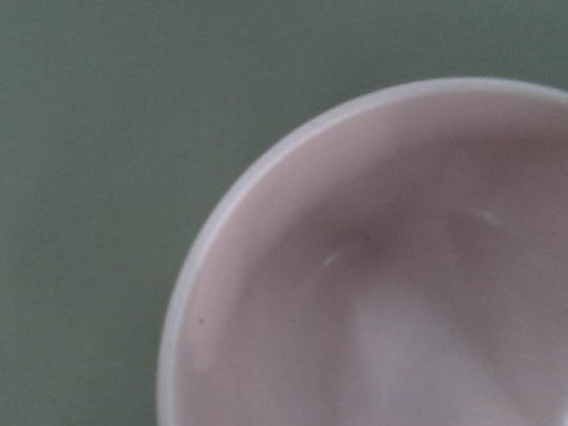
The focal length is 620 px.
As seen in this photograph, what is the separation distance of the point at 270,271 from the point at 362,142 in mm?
46

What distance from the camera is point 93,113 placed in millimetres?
190

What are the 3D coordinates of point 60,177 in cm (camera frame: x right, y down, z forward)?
(-7.0, -1.1, 18.8)

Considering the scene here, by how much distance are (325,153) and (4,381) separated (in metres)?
0.119

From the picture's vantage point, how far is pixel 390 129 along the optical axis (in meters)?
0.155

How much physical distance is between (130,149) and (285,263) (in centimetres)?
6.1

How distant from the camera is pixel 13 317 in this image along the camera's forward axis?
0.183 meters

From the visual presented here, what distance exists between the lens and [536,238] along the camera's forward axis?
0.602ft

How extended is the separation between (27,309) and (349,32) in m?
0.133

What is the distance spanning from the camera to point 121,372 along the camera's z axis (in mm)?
184

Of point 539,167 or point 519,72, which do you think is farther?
point 519,72

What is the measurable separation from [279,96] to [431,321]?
0.274 feet

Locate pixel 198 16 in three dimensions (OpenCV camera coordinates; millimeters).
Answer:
(-27, -62, 196)

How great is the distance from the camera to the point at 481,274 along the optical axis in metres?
0.189

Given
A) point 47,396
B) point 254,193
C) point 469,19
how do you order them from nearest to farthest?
point 254,193 < point 47,396 < point 469,19

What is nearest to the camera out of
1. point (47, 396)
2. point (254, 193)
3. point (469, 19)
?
point (254, 193)

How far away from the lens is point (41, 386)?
182mm

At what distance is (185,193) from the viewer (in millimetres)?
190

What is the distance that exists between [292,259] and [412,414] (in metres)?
0.059

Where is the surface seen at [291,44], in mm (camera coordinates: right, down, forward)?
(2, -53, 197)

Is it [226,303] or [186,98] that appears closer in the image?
[226,303]

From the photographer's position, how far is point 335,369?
0.607 ft
